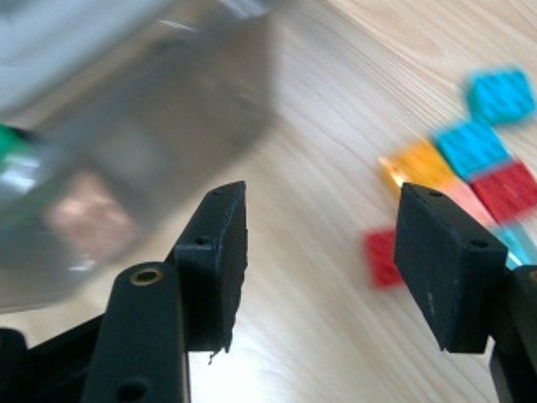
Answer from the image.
A grasp on the blue block @ 469,143 requires a jaw opening of about 3.2 centimeters.
The depth of the blue block @ 469,143 is 21.6 centimeters.
